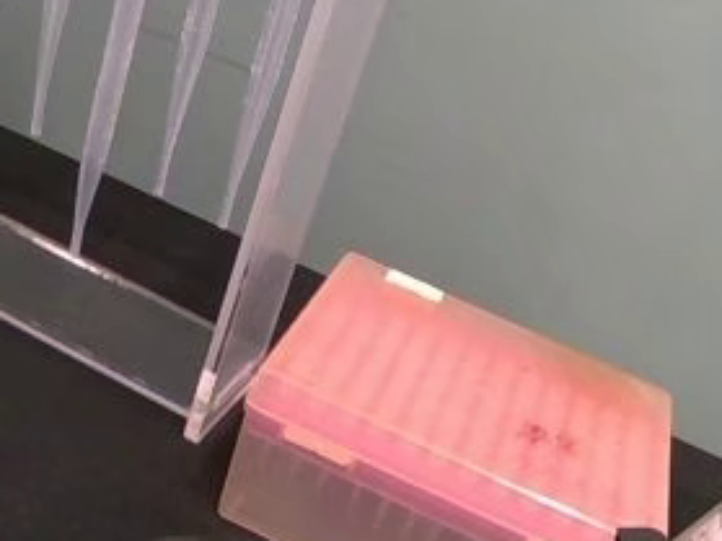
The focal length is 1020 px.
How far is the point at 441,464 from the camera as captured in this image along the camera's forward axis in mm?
277

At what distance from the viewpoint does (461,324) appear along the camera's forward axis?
332mm

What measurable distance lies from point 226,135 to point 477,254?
0.655 ft

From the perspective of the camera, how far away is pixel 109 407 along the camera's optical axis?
0.334 metres

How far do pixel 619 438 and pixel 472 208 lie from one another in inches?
15.35

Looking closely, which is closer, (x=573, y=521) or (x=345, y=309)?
(x=573, y=521)

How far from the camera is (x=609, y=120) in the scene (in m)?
0.625

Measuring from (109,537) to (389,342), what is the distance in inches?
3.90

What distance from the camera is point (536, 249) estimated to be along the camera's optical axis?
2.227 ft

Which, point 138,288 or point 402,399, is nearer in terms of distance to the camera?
point 402,399

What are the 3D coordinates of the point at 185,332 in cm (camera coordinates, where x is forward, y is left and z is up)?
(37.2, 6.4, -2.3)

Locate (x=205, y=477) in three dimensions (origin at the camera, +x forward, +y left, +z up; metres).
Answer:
(0.319, 0.049, -0.065)

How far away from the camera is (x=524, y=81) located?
632mm

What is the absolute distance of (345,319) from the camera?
31.7cm

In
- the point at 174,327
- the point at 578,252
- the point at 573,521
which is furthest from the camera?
the point at 578,252

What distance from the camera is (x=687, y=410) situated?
2.268 feet

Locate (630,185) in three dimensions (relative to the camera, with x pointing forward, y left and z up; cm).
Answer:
(63.8, -16.7, 5.3)

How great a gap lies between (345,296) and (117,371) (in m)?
0.083

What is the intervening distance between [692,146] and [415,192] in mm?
180

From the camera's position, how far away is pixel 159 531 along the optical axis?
0.297 meters

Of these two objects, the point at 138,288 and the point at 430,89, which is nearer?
the point at 138,288

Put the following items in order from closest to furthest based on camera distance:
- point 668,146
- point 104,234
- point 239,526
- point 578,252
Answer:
point 239,526 < point 104,234 < point 668,146 < point 578,252

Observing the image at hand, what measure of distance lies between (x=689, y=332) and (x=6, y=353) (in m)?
0.468
